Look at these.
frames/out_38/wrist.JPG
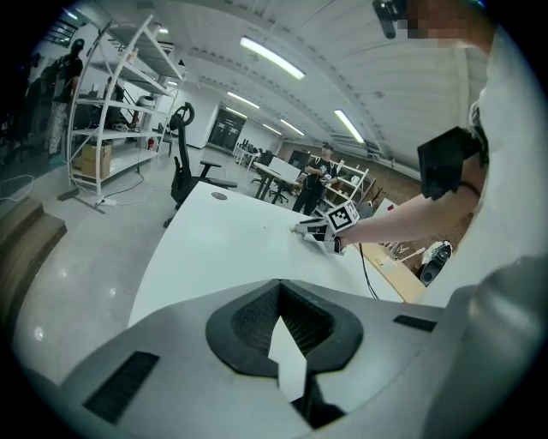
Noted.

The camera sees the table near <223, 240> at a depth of one foot.
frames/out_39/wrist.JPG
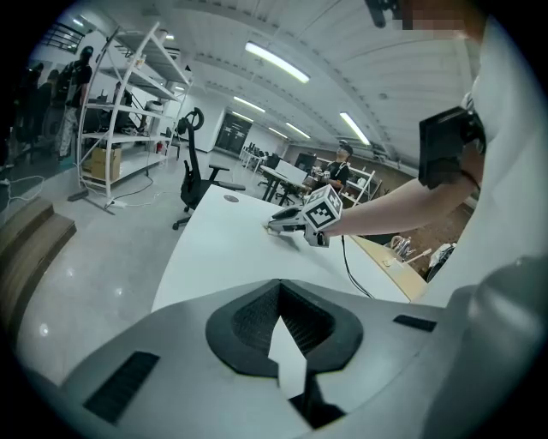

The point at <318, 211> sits one foot from the camera.
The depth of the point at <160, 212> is four feet.
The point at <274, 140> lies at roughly twenty feet from the camera.
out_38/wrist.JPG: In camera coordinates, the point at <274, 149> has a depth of twenty feet.
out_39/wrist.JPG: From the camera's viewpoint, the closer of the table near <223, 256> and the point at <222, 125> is the table near <223, 256>.
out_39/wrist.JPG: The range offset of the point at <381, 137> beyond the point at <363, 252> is six feet.
